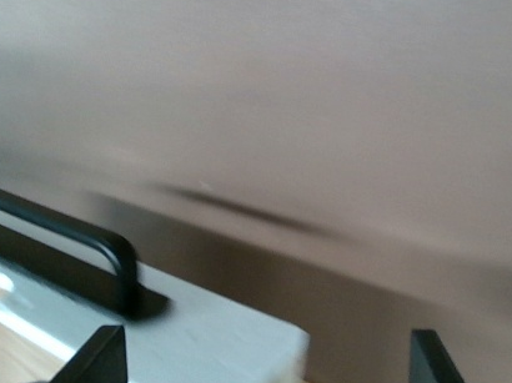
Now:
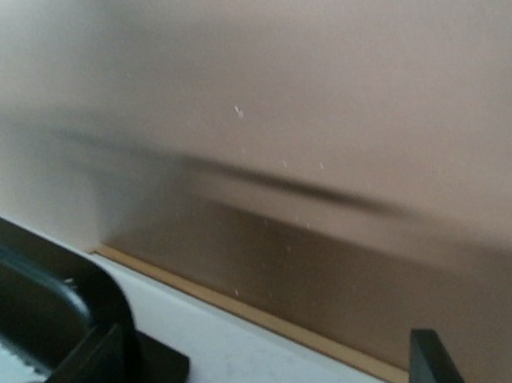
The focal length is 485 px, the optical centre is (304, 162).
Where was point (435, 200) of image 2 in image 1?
[333, 257]
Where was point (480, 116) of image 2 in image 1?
[361, 204]
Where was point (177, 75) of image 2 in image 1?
[162, 156]
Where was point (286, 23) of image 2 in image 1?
[243, 131]
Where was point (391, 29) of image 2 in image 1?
[309, 144]
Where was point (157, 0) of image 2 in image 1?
[153, 103]
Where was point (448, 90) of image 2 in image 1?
[343, 186]
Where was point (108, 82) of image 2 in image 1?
[105, 155]
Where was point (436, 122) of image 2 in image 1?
[335, 206]
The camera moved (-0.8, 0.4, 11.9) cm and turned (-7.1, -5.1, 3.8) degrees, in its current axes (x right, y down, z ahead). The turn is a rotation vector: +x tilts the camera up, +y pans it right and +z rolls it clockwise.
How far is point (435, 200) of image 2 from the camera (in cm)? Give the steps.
Same point in image 1: (333, 257)
Lens distortion: small
Without the rotation = (333, 257) rotated by (7.1, 5.1, -3.8) degrees = (380, 193)
Parallax in x = 380 - 435 = -55 px
Pixels from centre = 380 - 304 = 76 px
Depth = (focal length * move right - pixels from centre * move ahead) / parallax = (485 * (-0.8) - 76 * 11.9) / (-55) = (-388 - 904.4) / (-55) = -1292.4 / (-55) = 23.5 cm
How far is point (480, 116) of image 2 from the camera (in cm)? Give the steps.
Same point in image 1: (361, 204)
Lens distortion: small
Without the rotation = (361, 204) rotated by (7.1, 5.1, -3.8) degrees = (406, 139)
Parallax in x = 406 - 480 = -74 px
Pixels from centre = 406 - 304 = 102 px
Depth = (focal length * move right - pixels from centre * move ahead) / parallax = (485 * (-0.8) - 102 * 11.9) / (-74) = (-388 - 1213.8) / (-74) = -1601.8 / (-74) = 21.6 cm
